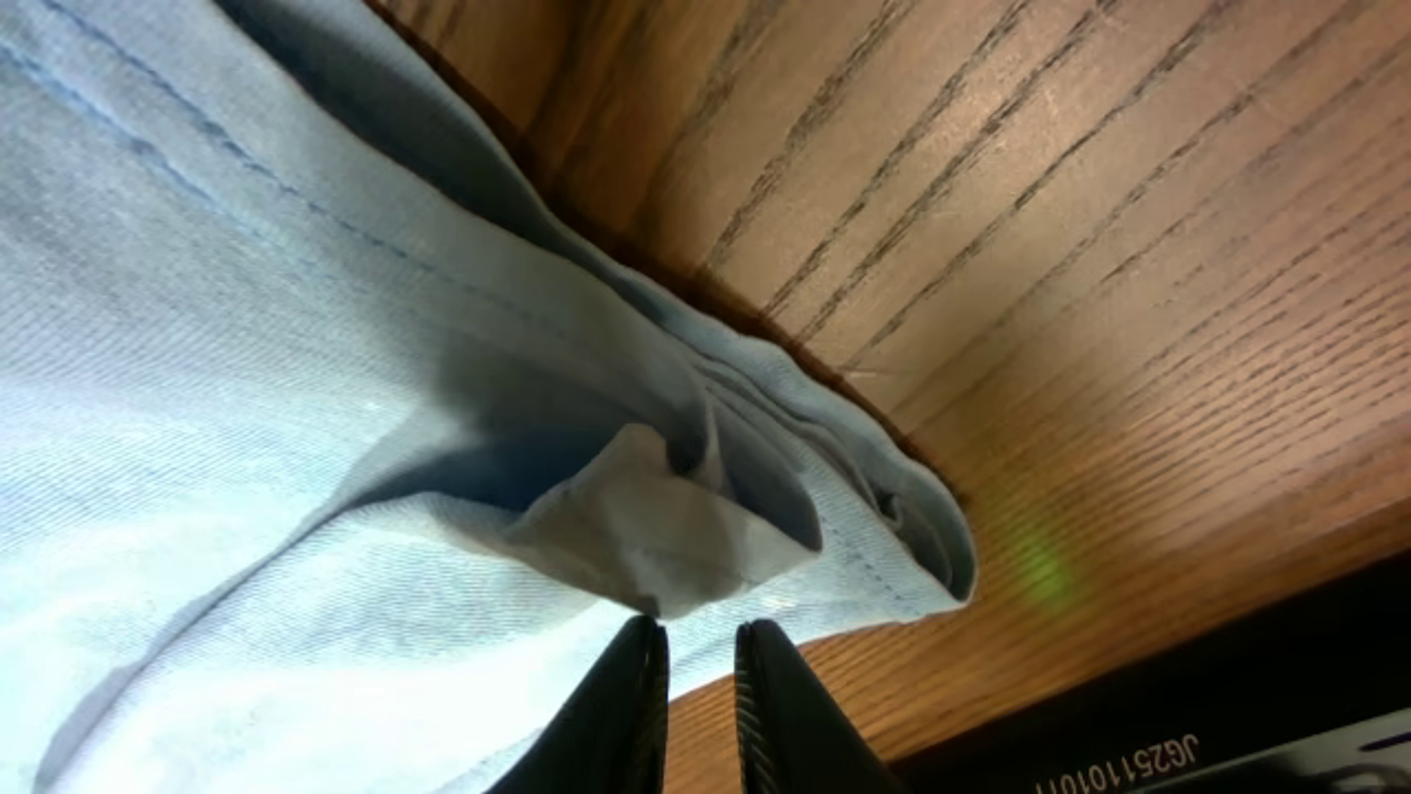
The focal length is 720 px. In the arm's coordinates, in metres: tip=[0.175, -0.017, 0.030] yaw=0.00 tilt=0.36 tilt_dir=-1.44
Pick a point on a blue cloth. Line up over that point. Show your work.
Blue cloth: at (384, 433)
Spot straight below the gripper: (692, 511)
Gap right in the picture ≈ -0.047 m
Gap up in the picture ≈ 0.009 m
Picture right, in the arm's axes = (cos(yaw), sin(yaw)) = (cos(0.00), sin(0.00)) = (1.000, 0.000)
Picture up, in the arm's axes = (-sin(yaw), cos(yaw)) = (0.000, 1.000)
Move = gap right × picture right + gap up × picture up = -0.047 × (1.000, 0.000) + 0.009 × (0.000, 1.000) = (-0.047, 0.009) m
Target = tip + move = (0.175, -0.017) + (-0.047, 0.009) = (0.128, -0.008) m
Length of the move = √((-0.047)² + 0.009²) = 0.048 m
Lined up already (within 0.02 m)? 0.048 ≥ 0.02, so no
